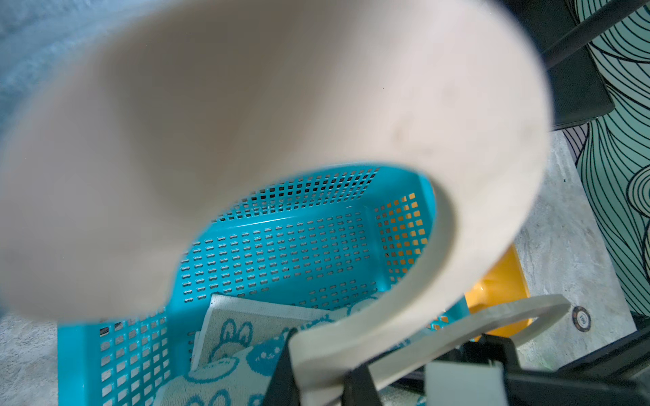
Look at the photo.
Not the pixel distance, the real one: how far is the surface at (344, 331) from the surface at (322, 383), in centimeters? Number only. 1.8
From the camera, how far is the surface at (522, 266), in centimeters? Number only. 40.8
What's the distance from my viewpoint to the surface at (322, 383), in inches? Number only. 2.9
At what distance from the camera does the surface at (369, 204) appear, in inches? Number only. 13.9
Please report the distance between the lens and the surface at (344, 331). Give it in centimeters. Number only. 7.3
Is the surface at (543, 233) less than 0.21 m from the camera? no
